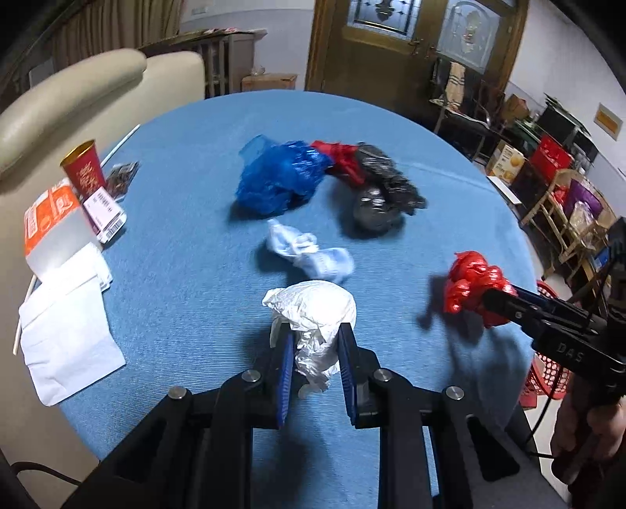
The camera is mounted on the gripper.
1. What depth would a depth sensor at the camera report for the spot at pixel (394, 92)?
About 1947 millimeters
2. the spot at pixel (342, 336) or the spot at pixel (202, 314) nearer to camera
The spot at pixel (342, 336)
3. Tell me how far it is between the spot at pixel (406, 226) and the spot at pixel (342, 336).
About 199 millimeters
